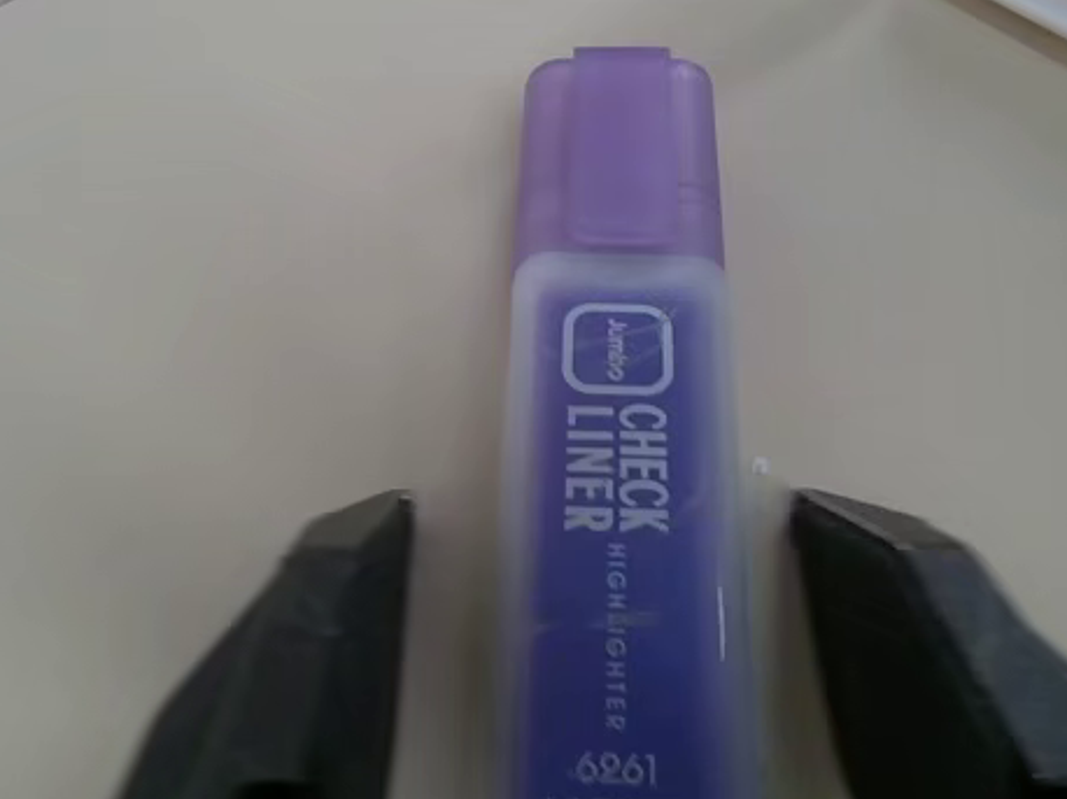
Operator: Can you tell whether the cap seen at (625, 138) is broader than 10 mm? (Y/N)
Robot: Y
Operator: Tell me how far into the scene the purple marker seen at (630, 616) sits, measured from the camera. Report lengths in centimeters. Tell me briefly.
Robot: The camera is separated from the purple marker seen at (630, 616) by 8.8 cm.
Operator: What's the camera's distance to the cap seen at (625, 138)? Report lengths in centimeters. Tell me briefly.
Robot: From the lens, the cap seen at (625, 138) is about 11.7 cm away.
